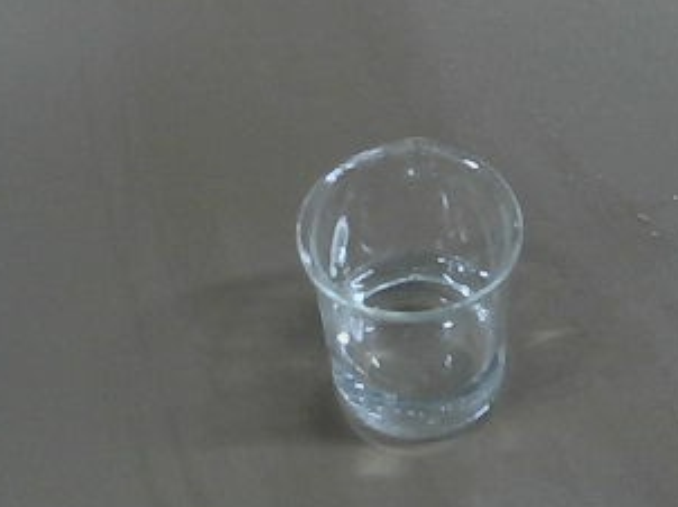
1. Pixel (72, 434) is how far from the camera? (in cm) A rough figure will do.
27 cm
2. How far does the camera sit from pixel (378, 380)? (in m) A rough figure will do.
0.26 m
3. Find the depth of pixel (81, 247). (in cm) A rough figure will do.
31 cm
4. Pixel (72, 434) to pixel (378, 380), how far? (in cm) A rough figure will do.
8 cm
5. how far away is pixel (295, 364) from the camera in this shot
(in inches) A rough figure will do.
11 in
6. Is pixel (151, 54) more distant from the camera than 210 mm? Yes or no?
yes
